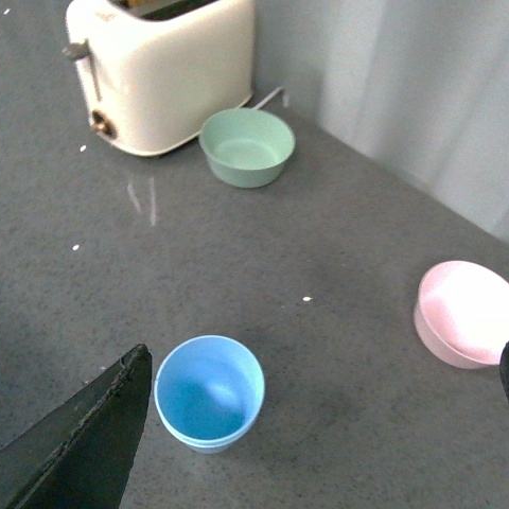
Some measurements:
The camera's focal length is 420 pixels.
Operator: Does the blue cup at pixel <210, 387> lie left or right of the jaws?
Robot: Left
Operator: What's the approach-axis offset to the blue cup at pixel <210, 387> from the fingertips?
Robot: About 0.182 m
